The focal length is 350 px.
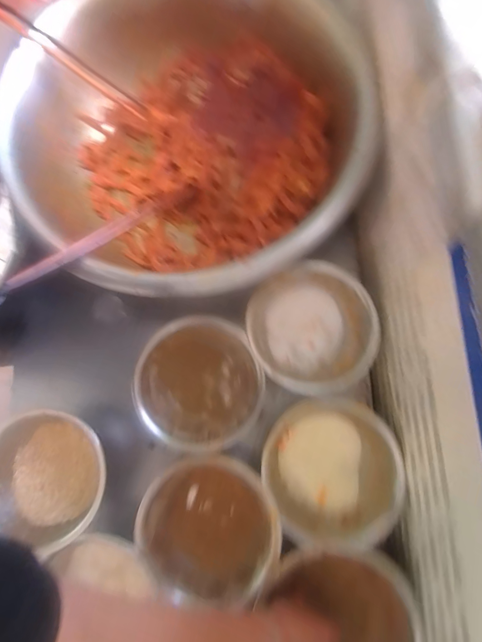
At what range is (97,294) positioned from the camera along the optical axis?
57.7cm

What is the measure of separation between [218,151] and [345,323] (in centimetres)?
35.6

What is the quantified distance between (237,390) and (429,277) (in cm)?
32.6

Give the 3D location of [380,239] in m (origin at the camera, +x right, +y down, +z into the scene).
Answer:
(0.211, -0.124, 0.526)

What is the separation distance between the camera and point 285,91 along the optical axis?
60.6cm

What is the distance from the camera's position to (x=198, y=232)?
629 millimetres

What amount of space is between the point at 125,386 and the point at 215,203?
0.38 meters

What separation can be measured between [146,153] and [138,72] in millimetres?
146

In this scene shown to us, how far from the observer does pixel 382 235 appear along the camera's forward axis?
1.693 feet

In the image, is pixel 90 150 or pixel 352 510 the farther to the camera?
pixel 90 150

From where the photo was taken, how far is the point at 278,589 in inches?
17.99

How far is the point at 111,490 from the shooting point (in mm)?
672

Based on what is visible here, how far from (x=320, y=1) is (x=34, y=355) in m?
0.76

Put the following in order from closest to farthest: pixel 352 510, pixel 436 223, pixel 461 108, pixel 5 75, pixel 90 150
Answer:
pixel 461 108 < pixel 436 223 < pixel 352 510 < pixel 5 75 < pixel 90 150

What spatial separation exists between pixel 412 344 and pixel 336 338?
14.6 cm

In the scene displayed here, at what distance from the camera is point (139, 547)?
46.3 centimetres

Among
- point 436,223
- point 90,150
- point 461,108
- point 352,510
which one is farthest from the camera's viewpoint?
point 90,150

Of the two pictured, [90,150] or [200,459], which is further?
[90,150]

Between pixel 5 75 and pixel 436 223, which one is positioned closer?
pixel 436 223

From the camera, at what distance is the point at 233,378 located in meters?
0.57

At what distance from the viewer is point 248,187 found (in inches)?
22.58

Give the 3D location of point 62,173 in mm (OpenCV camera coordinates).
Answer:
(-325, -268, 630)

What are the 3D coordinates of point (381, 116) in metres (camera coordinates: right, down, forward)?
(0.209, -0.303, 0.514)
